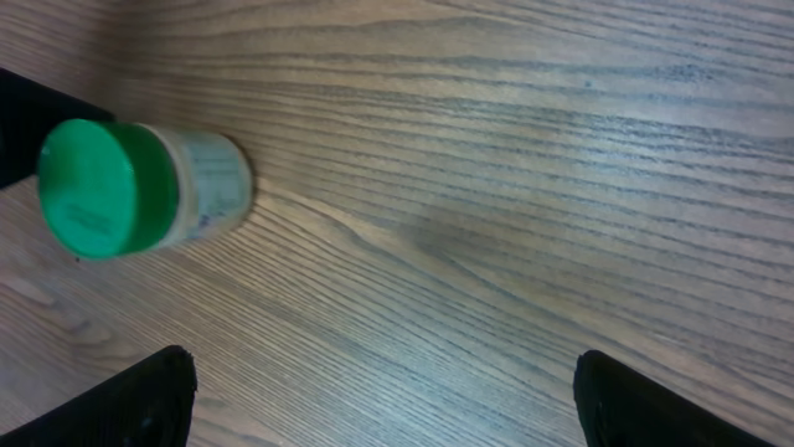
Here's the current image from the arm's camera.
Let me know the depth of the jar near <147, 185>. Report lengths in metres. 0.186 m
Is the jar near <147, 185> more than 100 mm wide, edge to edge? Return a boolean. false
